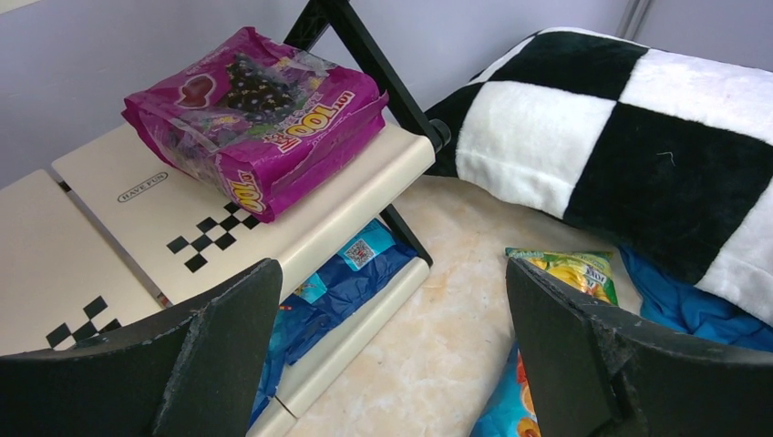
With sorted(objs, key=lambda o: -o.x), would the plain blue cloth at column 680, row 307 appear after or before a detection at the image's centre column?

before

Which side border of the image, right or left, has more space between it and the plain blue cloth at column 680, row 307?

left

